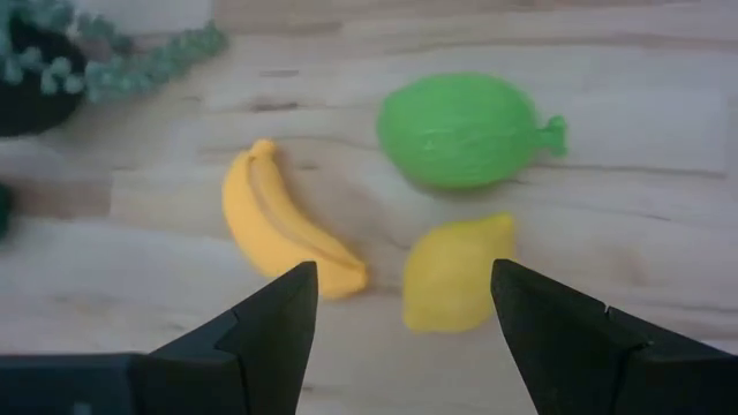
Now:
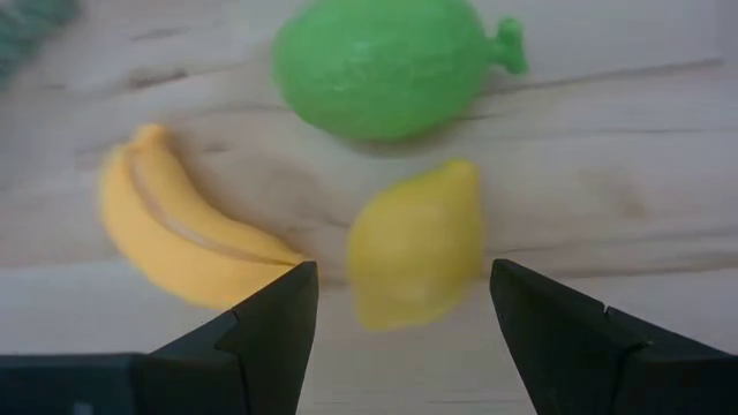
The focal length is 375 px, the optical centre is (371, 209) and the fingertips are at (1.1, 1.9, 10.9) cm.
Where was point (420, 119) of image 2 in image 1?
[480, 178]
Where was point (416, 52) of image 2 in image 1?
[486, 131]
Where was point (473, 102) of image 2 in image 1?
[521, 171]
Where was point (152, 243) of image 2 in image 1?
[256, 231]
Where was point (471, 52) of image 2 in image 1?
[525, 136]
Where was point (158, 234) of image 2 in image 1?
[262, 225]
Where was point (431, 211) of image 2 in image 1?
[474, 248]
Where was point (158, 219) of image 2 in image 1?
[265, 214]
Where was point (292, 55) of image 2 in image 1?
[396, 116]
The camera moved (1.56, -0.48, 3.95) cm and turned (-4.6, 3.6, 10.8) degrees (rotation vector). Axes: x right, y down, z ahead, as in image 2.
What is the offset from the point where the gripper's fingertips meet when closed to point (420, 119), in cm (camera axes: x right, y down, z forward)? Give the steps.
Same point in image 1: (480, 178)
Lens distortion: small
Without the rotation = (480, 178) rotated by (4.6, -3.6, -10.8) degrees = (446, 131)
Disparity in x = 446 − 420 = 26 px
Pixels from centre = 446 − 371 = 75 px
Depth = (focal length × move right − pixels from centre × move ahead) / disparity = (375 × 1.56 − 75 × 3.95) / 26 = (585 − 296.25) / 26 = 288.75 / 26 = 11.1 cm
Right of the camera = (x − centre x) × depth / focal length = (420 − 371) × 11.1 / 375 = 1.5 cm
Down from the camera = (y − centre y) × depth / focal length = (119 − 209) × 11.1 / 375 = -2.7 cm
Offset = (right, down, depth) − fingertips = (1.5, -2.7, 11.1) − (1.1, 1.9, 10.9) = (0.4, -4.6, 0.2) cm
Between the fingers? no
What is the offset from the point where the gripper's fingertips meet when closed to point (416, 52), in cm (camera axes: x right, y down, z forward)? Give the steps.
Same point in image 1: (486, 131)
Lens distortion: small
Without the rotation = (486, 131) rotated by (4.6, -3.6, -10.8) degrees = (444, 82)
Disparity in y = 82 − 52 = 30 px
Pixels from centre = 82 − 209 = -127 px
Depth = (focal length × move down − pixels from centre × move ahead) / disparity = (375 × (-0.48) − (-127) × 3.95) / 30 = (-180 − (-501.65)) / 30 = 321.65 / 30 = 10.7 cm
Right of the camera = (x − centre x) × depth / focal length = (416 − 371) × 10.7 / 375 = 1.3 cm
Down from the camera = (y − centre y) × depth / focal length = (52 − 209) × 10.7 / 375 = -4.5 cm
Offset = (right, down, depth) − fingertips = (1.3, -4.5, 10.7) − (1.1, 1.9, 10.9) = (0.2, -6.4, -0.2) cm
Between the fingers? no
